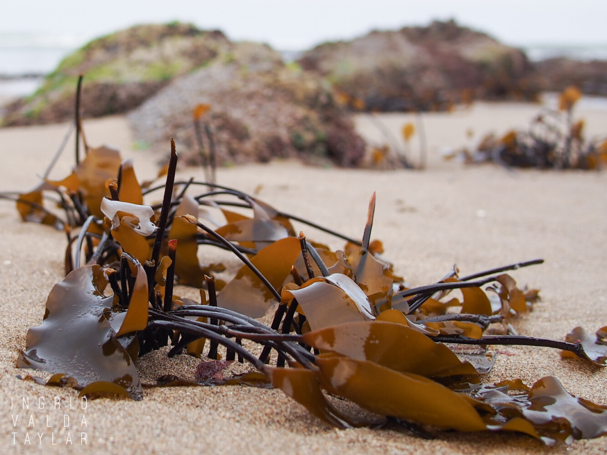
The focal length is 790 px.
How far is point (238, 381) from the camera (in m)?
1.049
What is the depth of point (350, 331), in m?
0.988
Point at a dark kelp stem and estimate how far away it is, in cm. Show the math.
Pixel: (512, 342)
Opposite edges: (430, 336), (581, 346)
Span in pixels = √((581 − 430)² + (346 − 336)²) = 151 px
Real span ≈ 20.6 cm
Depth = focal length × real span ÷ span in pixels = 790 × 20.6 ÷ 151 = 107.8 cm
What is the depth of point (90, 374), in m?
1.018
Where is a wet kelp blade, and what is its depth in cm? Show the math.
Pixel: (389, 347)
Opposite edges: (304, 334), (475, 369)
Span in pixels = √((475 − 304)² + (369 − 334)²) = 175 px
Real span ≈ 22.1 cm
Depth = focal length × real span ÷ span in pixels = 790 × 22.1 ÷ 175 = 99.8 cm
